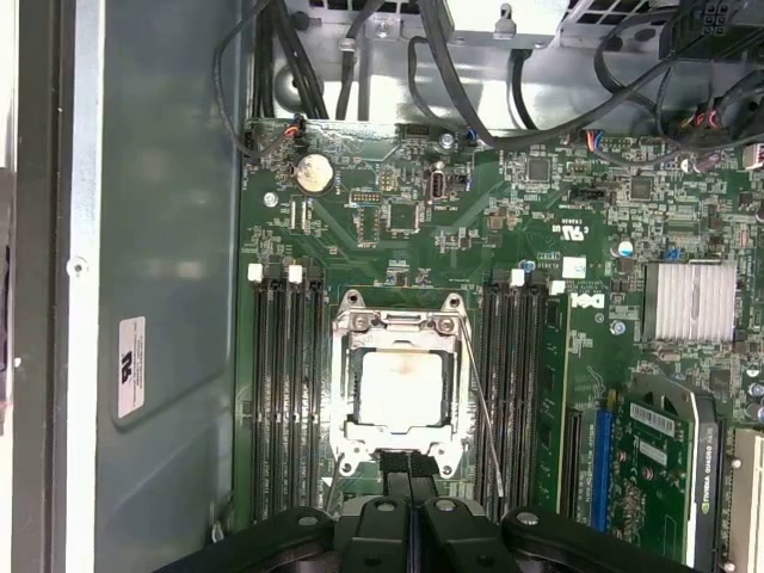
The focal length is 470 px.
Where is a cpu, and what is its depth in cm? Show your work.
Position in the image: (406, 389)
Endpoints: (359, 387), (446, 394)
Size in pixels = √((446 − 359)² + (394 − 387)²) = 87 px
Physical size ≈ 4.8 cm
Depth = focal length × physical size ÷ size in pixels = 470 × 4.8 ÷ 87 = 25.9 cm
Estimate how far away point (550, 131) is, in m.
0.256
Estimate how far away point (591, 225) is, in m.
0.266
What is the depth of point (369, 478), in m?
0.267
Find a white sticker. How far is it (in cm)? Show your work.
Position in the image: (133, 364)
Endpoints: (131, 318), (131, 412)
Size in pixels = 412 − 318 = 94 px
Physical size ≈ 3.1 cm
Depth = focal length × physical size ÷ size in pixels = 470 × 3.1 ÷ 94 = 15.5 cm
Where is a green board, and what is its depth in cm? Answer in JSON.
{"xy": [394, 239], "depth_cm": 26.4}
